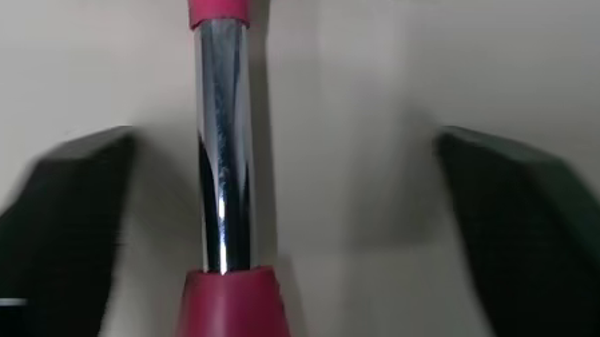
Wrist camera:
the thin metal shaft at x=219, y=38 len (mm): 44
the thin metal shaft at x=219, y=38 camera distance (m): 0.09
